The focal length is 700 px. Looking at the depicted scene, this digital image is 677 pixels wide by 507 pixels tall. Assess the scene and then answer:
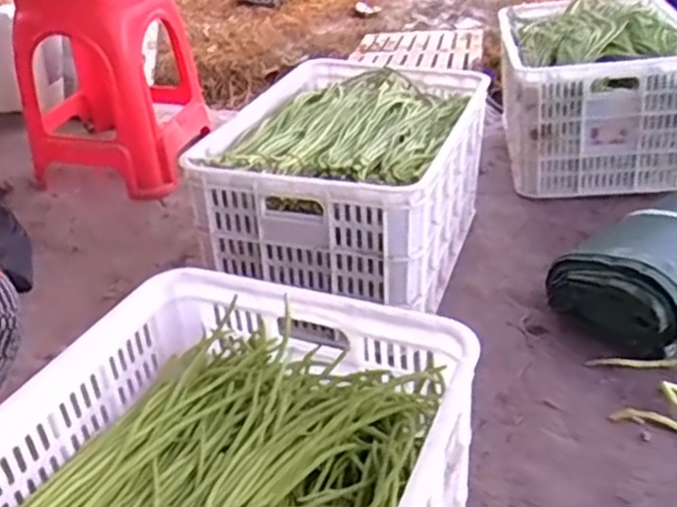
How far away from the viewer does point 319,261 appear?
3.758 ft

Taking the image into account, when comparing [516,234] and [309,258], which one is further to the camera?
[516,234]

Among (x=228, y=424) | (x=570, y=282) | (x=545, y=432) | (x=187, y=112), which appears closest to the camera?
(x=228, y=424)

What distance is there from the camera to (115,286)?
1407mm

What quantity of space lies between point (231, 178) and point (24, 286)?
0.344 meters

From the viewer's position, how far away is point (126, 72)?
5.151 feet

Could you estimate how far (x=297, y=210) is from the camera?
112.2 cm

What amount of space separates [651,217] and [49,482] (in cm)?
110.3

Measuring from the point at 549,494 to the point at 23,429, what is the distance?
668 mm

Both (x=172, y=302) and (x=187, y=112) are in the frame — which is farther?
(x=187, y=112)

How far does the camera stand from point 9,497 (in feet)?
2.285

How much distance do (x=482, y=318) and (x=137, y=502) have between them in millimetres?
765

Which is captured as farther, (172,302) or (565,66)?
(565,66)

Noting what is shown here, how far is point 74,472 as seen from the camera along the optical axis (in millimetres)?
738

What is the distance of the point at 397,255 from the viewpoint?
109.2 centimetres

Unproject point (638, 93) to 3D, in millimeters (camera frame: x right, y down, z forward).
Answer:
(616, -329, 1447)

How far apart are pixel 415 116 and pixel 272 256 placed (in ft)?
1.295

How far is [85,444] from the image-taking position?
0.783m

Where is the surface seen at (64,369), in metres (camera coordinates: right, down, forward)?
(-0.288, 0.122, 0.741)

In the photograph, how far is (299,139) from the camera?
122.0 centimetres

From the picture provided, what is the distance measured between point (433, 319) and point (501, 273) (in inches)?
25.95

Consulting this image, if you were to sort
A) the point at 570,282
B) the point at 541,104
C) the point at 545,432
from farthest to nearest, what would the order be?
the point at 541,104, the point at 570,282, the point at 545,432

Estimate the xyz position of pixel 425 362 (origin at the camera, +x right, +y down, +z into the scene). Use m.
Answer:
(0.098, 0.123, 0.792)
